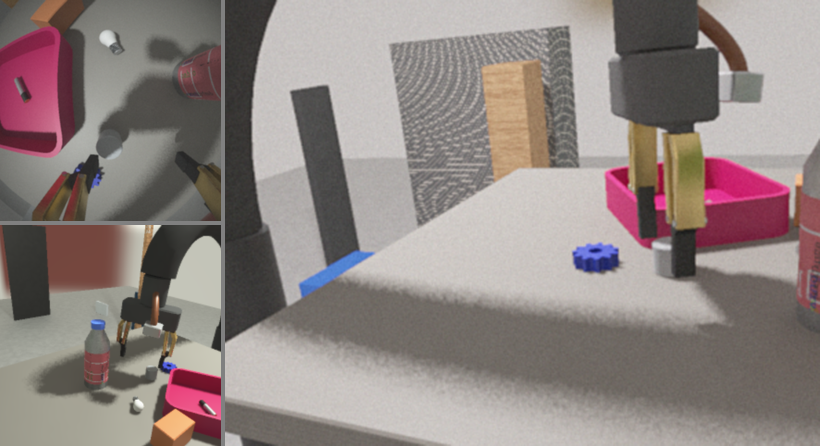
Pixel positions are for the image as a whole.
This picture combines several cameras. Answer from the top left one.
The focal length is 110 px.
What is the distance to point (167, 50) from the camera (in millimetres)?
125

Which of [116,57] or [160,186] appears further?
[160,186]

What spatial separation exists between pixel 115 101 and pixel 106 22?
11.5 cm

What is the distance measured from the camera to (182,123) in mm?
137

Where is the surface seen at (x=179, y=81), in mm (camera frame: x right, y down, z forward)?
(84, -36, 114)

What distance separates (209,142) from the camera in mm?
141

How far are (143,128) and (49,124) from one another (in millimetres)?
129

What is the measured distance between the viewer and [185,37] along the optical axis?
0.12 meters

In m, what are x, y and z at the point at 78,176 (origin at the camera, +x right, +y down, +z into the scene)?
(-0.026, 0.050, 0.072)

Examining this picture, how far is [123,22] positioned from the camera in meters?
0.12

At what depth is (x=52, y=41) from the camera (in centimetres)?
11.5

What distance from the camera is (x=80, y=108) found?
0.450ft

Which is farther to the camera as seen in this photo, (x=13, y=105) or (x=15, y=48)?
(x=13, y=105)

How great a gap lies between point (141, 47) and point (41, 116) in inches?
6.58

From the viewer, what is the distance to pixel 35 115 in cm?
13.7

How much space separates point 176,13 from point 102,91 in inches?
7.57
